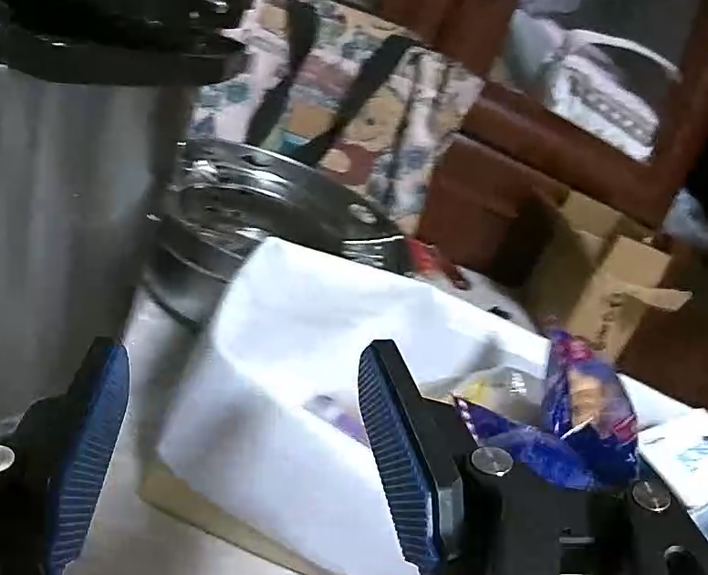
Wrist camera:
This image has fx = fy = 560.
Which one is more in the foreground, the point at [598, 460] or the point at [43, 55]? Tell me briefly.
It's the point at [43, 55].
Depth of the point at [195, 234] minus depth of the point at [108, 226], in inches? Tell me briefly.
That's about 5.8 inches.
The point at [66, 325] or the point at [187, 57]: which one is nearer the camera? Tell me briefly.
It's the point at [187, 57].
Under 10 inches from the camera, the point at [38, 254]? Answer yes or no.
Yes.
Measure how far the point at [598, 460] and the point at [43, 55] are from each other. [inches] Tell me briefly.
About 9.3 inches.
